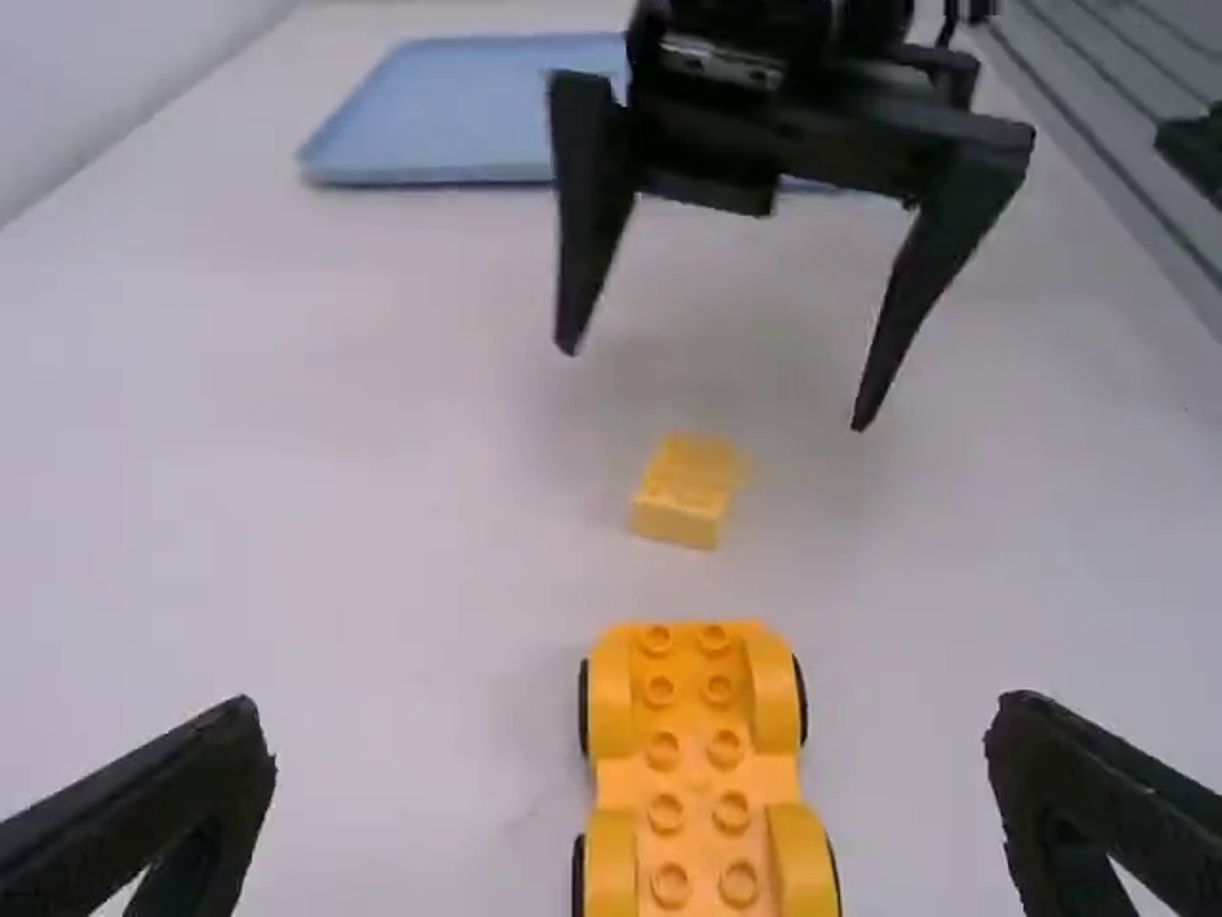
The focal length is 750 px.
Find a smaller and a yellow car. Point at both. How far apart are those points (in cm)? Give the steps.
Smaller: pixel (694, 476), depth: about 27.0 cm
Yellow car: pixel (701, 830), depth: about 18.1 cm
Difference across the image: about 8.5 cm
Depth difference = 27.0 - 18.1 = 8.9 cm
Straight-line distance = sqrt(difference across the image^2 + depth difference^2) = sqrt(8.5^2 + 8.9^2) = 12.3 cm
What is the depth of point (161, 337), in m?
0.368
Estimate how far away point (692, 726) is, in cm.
19.9
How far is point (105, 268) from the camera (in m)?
0.417
